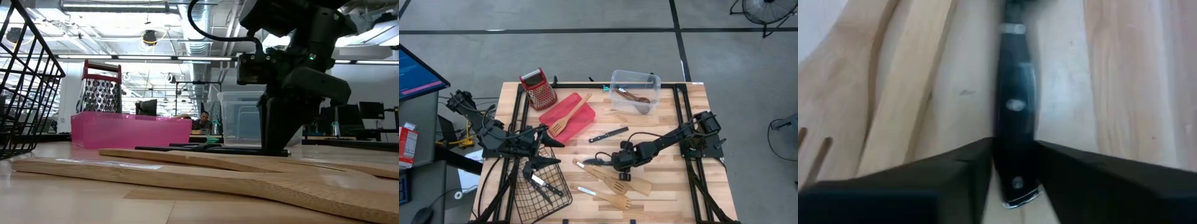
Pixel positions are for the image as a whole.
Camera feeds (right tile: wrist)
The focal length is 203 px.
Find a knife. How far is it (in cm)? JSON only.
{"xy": [1014, 106], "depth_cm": 9.2}
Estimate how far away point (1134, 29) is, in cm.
9.7
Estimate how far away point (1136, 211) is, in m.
0.04
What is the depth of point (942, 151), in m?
0.10
